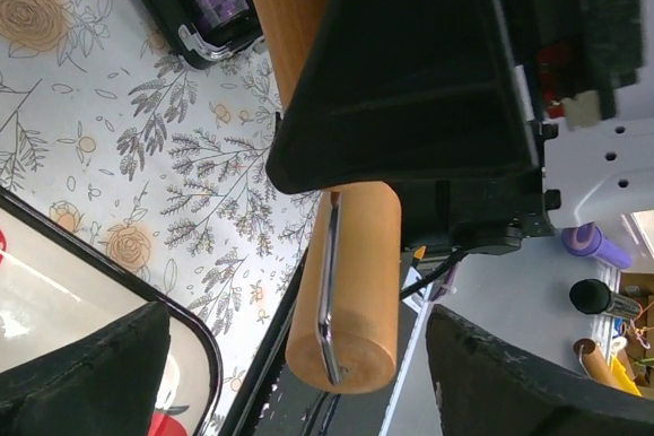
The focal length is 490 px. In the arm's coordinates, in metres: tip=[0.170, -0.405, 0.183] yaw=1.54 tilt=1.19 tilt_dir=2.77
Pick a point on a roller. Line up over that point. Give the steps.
Roller: pixel (342, 336)
Spot straight below the gripper: (104, 329)
Gap right in the image: about 0.026 m
Gap up in the image: about -0.005 m
Image right, in the arm's axes = (cos(yaw), sin(yaw)) = (cos(1.54), sin(1.54)) = (0.031, 1.000)
Image up, in the arm's axes = (-sin(yaw), cos(yaw)) = (-1.000, 0.031)
Move = gap right * image right + gap up * image up = 0.026 * (0.031, 1.000) + (-0.005) * (-1.000, 0.031) = (0.006, 0.026) m
Goal = tip + move = (0.170, -0.405) + (0.006, 0.026) = (0.176, -0.379) m
Length of the move = sqrt(0.006^2 + 0.026^2) = 0.027 m
Lined up before the move (within 0.02 m)? 0.027 >= 0.02, so no
